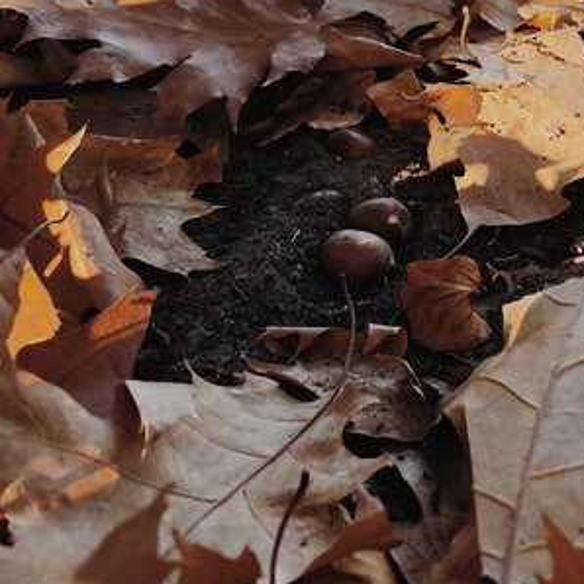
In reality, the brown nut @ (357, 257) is 2.1 cm wide.
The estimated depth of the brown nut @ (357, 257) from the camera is 38.7 cm.
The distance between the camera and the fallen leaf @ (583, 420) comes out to 29.5 cm.
